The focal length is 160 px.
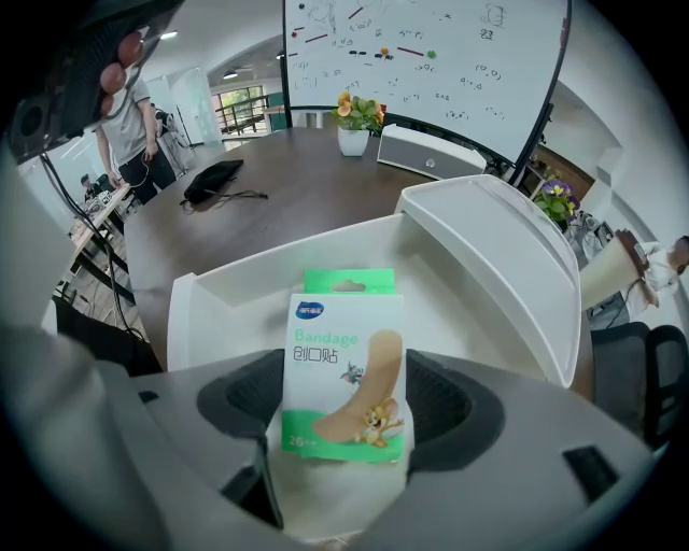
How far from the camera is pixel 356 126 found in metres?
0.289

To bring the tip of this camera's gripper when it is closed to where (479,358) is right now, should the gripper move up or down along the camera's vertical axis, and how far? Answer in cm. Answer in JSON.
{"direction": "down", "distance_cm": 2.2}

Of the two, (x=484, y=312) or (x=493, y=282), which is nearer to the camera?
(x=493, y=282)

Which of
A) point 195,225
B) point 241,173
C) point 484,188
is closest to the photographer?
point 484,188

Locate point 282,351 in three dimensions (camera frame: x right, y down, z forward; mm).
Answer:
(-35, 46, 85)

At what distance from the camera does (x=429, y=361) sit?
0.231 ft

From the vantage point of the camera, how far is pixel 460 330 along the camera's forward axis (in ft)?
0.401

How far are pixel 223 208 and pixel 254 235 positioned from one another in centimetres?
11.6

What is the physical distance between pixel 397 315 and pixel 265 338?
104 mm

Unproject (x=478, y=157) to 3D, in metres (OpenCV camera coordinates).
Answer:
(0.321, -0.273, 0.270)

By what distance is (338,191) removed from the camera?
264 mm

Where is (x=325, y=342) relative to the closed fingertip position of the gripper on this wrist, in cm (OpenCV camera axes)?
(-0.3, -1.4, -2.2)

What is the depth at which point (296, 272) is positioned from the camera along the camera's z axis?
12.8 cm

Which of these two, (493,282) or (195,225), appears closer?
(493,282)

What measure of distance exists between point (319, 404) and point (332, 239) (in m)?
0.104

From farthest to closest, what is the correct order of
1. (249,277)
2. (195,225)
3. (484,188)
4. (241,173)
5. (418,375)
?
1. (241,173)
2. (195,225)
3. (484,188)
4. (249,277)
5. (418,375)

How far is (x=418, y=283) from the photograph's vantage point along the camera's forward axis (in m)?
0.148

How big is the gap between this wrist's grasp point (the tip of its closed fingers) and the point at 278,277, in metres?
0.069

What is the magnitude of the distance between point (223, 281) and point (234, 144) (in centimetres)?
456.3

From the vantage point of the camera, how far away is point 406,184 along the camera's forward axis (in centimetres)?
29.1

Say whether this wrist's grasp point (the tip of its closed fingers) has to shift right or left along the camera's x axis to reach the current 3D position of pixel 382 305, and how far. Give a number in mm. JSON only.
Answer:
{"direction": "right", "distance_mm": 29}

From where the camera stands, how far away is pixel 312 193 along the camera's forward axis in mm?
258

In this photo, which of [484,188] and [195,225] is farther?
[195,225]

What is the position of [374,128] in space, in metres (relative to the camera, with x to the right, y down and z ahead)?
(0.072, -0.337, 0.304)

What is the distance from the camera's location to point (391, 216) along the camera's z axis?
121mm

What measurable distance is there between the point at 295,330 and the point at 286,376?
0.026m

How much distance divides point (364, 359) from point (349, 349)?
10mm
